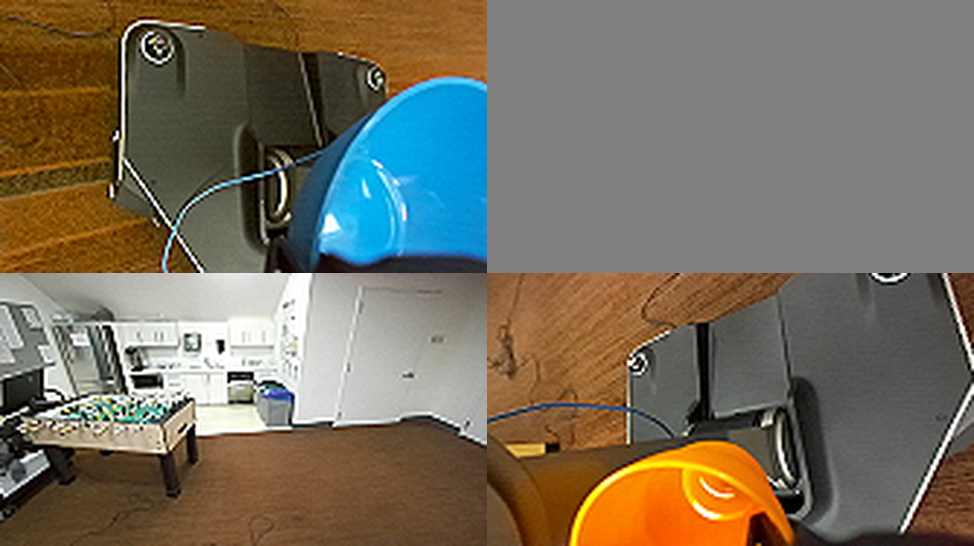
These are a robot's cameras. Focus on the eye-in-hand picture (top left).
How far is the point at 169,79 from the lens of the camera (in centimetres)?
45.3

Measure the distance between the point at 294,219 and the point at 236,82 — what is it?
40.0 cm

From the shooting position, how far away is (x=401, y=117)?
14.9 centimetres

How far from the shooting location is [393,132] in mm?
158

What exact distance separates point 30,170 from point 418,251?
0.59 m

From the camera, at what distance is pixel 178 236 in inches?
15.89

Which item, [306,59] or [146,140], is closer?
[146,140]

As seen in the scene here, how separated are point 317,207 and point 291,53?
0.58 m

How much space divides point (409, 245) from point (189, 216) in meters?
0.32

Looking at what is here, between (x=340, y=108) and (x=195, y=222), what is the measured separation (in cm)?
41.5

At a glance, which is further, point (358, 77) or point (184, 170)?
point (358, 77)

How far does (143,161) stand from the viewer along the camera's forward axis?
413 mm

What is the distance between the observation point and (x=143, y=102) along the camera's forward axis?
0.43m

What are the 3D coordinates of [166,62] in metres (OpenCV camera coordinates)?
(-0.133, -0.128, 0.454)

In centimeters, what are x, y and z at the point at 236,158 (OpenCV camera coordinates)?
(-1.3, 3.8, 46.6)

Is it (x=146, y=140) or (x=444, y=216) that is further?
(x=146, y=140)

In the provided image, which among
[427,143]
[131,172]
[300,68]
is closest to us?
[427,143]

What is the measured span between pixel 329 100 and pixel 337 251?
0.48 m

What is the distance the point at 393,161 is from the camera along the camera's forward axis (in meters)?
0.17

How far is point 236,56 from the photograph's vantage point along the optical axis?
1.692 ft

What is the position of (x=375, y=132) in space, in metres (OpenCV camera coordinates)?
(0.079, -0.003, 0.158)

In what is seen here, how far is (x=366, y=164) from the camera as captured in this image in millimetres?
172

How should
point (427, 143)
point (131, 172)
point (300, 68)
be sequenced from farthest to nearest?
1. point (300, 68)
2. point (131, 172)
3. point (427, 143)
